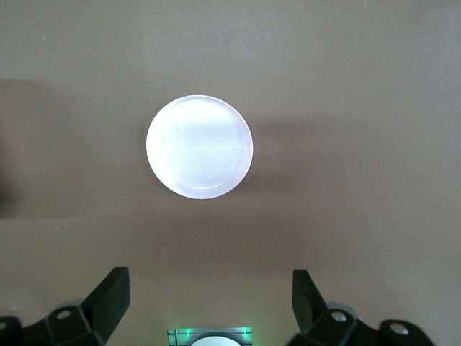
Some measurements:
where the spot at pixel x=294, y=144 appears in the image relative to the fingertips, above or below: Above
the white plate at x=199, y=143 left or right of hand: Left
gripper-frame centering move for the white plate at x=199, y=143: 0.045 m left / 0.075 m up
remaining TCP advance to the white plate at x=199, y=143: 0.346 m
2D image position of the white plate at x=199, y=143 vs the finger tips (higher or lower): Higher
